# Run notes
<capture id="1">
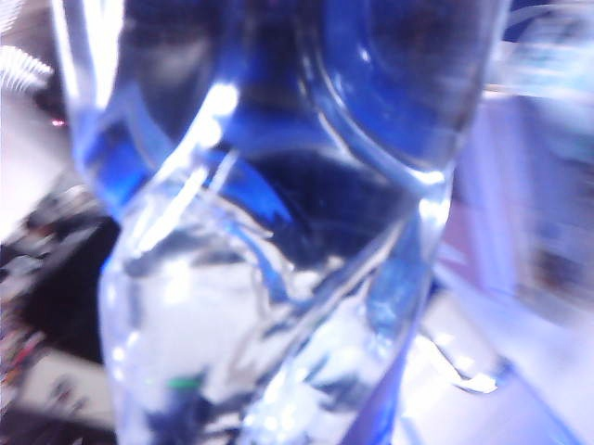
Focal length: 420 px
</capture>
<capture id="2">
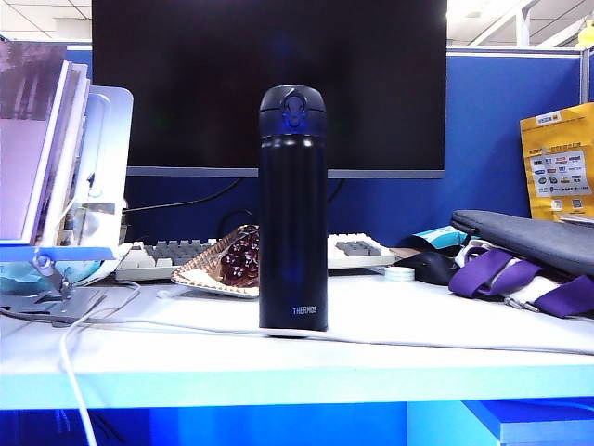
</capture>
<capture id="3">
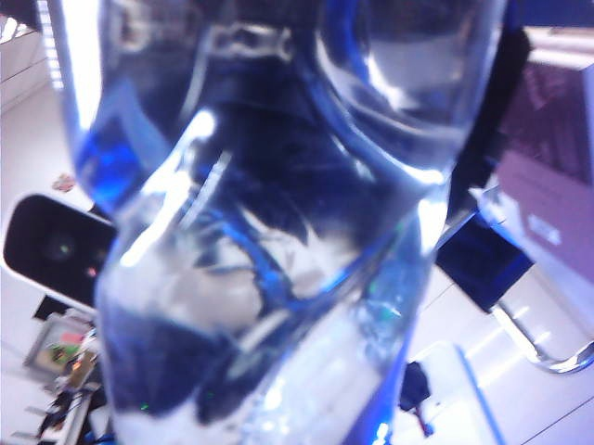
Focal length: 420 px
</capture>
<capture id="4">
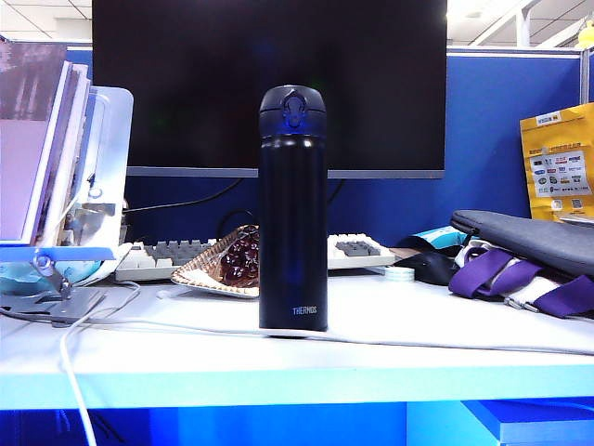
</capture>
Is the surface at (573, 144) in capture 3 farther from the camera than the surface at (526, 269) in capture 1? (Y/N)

N

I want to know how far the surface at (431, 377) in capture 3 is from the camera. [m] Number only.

0.610

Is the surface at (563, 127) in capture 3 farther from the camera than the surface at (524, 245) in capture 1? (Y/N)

N

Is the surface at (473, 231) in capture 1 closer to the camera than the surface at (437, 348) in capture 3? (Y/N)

Y

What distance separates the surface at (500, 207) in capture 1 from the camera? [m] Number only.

0.409

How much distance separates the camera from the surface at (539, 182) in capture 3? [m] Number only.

0.384

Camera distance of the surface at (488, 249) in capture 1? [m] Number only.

0.440

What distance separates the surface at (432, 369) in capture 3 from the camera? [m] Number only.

0.615

